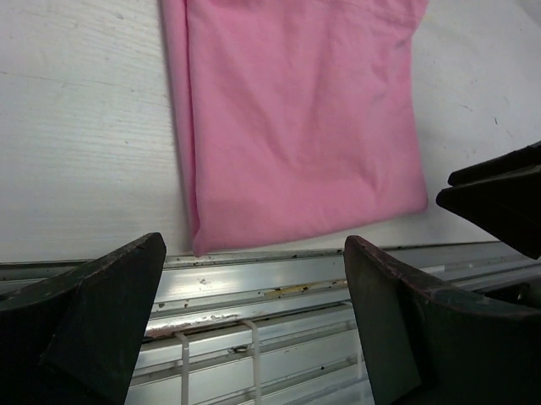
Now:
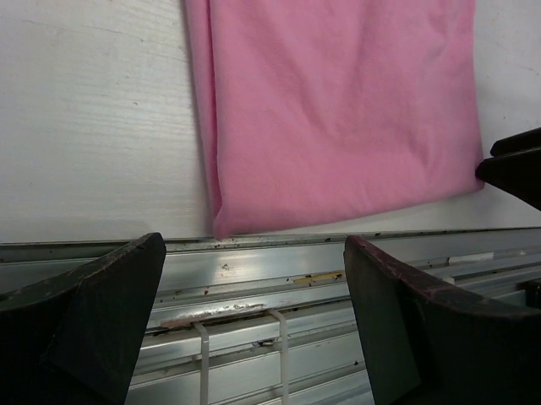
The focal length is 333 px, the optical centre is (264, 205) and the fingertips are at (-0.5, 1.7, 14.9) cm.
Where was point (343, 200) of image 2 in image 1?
[304, 221]
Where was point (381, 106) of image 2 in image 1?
[335, 141]
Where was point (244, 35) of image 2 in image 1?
[217, 85]
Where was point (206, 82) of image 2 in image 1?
[186, 124]
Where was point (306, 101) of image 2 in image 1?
[271, 138]
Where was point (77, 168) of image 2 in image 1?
[76, 197]
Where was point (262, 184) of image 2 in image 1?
[234, 208]
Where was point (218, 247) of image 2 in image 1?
[196, 264]
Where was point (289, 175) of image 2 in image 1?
[257, 201]
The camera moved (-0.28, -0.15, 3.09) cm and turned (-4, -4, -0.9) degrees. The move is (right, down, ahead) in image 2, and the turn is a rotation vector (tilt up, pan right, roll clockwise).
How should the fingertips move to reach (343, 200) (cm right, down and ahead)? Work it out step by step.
Match in image 1: (304, 221)
Lens distortion: small
Without the rotation = (304, 221) rotated by (4, 4, 0.9) degrees = (328, 199)
Disparity in x = 328 - 343 = -15 px
Pixels from centre = 328 - 264 = 64 px
Depth = (focal length · move right - pixels from centre · move ahead) / disparity = (333 · (-0.28) - 64 · 3.09) / (-15) = (-93.24 - 197.76) / (-15) = -291 / (-15) = 19.4 cm
Right of the camera = (x - centre x) · depth / focal length = (343 - 264) · 19.4 / 333 = 4.6 cm
Down from the camera = (y - centre y) · depth / focal length = (200 - 205) · 19.4 / 333 = -0.3 cm
Offset = (right, down, depth) - fingertips = (4.6, -0.3, 19.4) - (-0.5, 1.7, 14.9) = (5.1, -2.0, 4.5) cm
Between the fingers? no
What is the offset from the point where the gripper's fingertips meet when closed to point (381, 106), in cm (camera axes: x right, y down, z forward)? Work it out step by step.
Match in image 1: (335, 141)
Lens distortion: small
Without the rotation = (335, 141) rotated by (4, 4, 0.9) degrees = (362, 116)
Disparity in x = 362 - 381 = -19 px
Pixels from centre = 362 - 264 = 98 px
Depth = (focal length · move right - pixels from centre · move ahead) / disparity = (333 · (-0.28) - 98 · 3.09) / (-19) = (-93.24 - 302.82) / (-19) = -396.06 / (-19) = 20.8 cm
Right of the camera = (x - centre x) · depth / focal length = (381 - 264) · 20.8 / 333 = 7.3 cm
Down from the camera = (y - centre y) · depth / focal length = (106 - 205) · 20.8 / 333 = -6.2 cm
Offset = (right, down, depth) - fingertips = (7.3, -6.2, 20.8) - (-0.5, 1.7, 14.9) = (7.8, -7.9, 5.9) cm
Between the fingers? no
